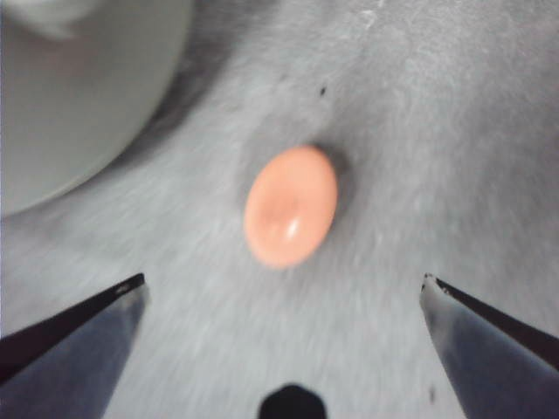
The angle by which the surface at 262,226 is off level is 27 deg.
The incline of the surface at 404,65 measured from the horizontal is 0 deg.
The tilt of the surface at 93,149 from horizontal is 90 deg.
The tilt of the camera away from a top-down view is 11 deg.
